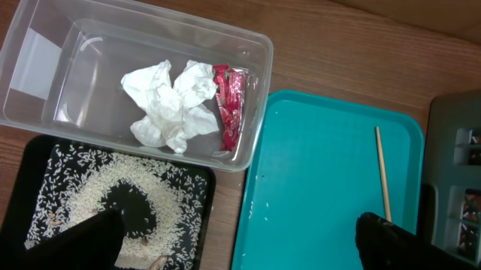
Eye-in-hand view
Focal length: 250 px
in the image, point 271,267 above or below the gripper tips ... Below.
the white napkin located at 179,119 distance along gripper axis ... 10 inches.
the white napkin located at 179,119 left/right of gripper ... Left.
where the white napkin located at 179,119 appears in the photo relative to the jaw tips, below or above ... Above.
